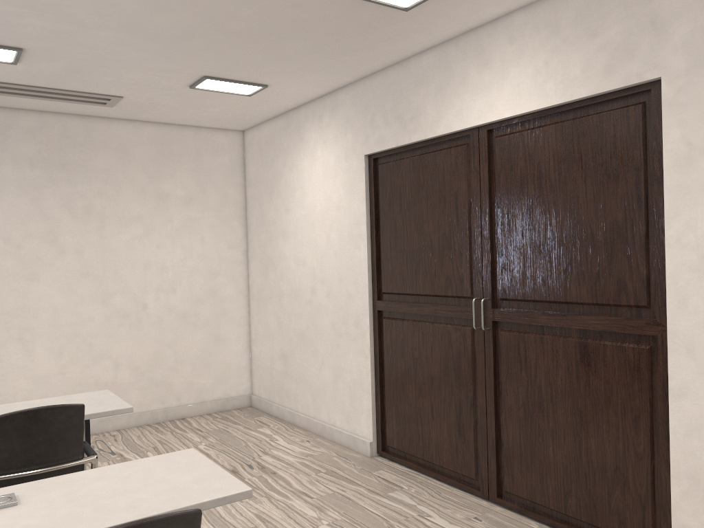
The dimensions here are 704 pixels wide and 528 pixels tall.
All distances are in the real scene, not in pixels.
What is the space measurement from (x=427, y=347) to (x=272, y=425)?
216 cm

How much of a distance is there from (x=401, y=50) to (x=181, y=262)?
320 centimetres

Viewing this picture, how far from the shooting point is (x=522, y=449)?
3588 mm

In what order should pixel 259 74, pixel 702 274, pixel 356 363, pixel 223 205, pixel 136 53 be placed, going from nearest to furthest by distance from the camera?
pixel 702 274 < pixel 136 53 < pixel 259 74 < pixel 356 363 < pixel 223 205

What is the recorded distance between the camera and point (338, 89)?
16.3ft

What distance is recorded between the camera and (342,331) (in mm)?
5043

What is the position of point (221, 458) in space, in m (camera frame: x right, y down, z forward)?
(-1.02, 1.53, 4.80)

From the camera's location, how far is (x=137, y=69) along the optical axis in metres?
4.30

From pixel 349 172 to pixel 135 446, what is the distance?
116 inches

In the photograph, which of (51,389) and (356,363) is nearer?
(356,363)

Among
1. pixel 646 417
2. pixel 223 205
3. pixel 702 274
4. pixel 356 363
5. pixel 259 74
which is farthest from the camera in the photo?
pixel 223 205

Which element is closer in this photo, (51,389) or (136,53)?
(136,53)

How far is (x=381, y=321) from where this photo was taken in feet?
15.4

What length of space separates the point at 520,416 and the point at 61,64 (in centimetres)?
378

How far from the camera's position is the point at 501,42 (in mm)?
3552

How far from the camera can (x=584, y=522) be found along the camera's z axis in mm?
3273

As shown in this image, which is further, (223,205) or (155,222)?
(223,205)

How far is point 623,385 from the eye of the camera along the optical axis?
3.04 metres

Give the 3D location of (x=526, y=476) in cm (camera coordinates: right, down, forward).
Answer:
(102, 124, 357)

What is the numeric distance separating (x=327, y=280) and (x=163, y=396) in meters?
2.16

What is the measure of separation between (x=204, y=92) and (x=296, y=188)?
3.85 feet

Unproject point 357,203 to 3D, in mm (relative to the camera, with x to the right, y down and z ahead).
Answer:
(46, -475, 4796)

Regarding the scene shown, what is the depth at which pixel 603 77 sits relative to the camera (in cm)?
303
